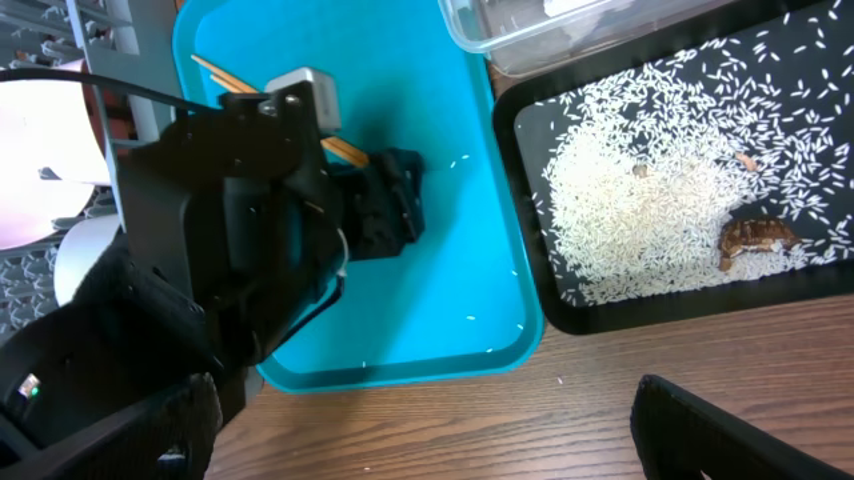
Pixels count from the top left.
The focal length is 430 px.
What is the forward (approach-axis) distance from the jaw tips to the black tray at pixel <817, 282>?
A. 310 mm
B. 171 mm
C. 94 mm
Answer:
B. 171 mm
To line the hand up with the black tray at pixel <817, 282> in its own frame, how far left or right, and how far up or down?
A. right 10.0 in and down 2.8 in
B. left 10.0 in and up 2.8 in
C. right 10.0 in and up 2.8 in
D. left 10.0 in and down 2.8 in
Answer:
A. right 10.0 in and down 2.8 in
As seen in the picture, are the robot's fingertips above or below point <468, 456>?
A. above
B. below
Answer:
A. above
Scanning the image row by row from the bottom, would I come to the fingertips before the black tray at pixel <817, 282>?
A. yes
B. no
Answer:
A. yes
